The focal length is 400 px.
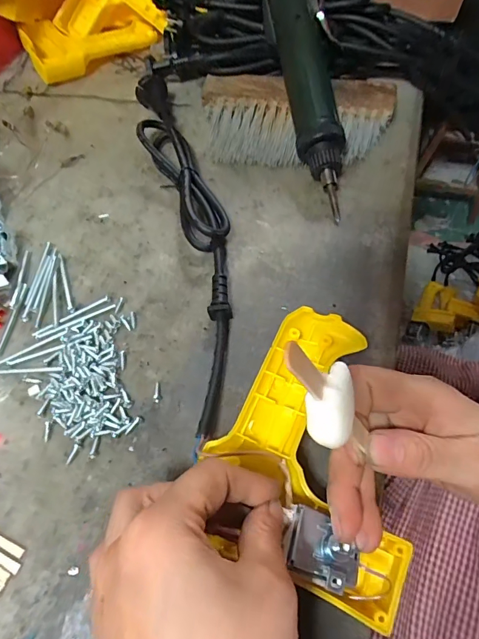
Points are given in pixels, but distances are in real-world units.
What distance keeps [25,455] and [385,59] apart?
0.491m

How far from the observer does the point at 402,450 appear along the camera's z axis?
0.605 feet

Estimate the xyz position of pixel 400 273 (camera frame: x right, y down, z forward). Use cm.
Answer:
(12.7, -3.6, 31.9)

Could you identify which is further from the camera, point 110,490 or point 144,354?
point 144,354

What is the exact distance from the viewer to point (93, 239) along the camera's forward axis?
35.7 cm

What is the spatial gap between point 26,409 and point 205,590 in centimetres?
20.3

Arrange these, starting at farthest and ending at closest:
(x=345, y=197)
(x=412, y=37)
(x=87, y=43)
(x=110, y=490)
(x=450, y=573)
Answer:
(x=87, y=43) → (x=412, y=37) → (x=345, y=197) → (x=450, y=573) → (x=110, y=490)

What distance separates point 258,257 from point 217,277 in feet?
0.152

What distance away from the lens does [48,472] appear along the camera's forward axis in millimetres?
257

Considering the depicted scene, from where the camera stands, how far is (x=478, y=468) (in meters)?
0.186

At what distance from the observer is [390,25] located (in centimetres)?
41.2

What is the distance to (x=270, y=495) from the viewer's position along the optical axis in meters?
0.195

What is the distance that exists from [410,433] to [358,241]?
0.189 metres

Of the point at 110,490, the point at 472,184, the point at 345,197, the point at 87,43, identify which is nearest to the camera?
the point at 110,490

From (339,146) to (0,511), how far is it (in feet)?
1.232

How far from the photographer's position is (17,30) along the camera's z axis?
0.488 meters

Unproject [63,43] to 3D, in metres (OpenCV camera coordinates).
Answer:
(-0.217, -0.341, 0.500)

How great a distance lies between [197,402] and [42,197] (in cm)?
25.2

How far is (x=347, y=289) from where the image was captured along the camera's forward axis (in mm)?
314

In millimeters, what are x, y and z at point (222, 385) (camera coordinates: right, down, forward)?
(-12, 46, 280)

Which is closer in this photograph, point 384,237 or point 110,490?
point 110,490

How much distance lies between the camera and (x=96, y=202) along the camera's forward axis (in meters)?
0.377
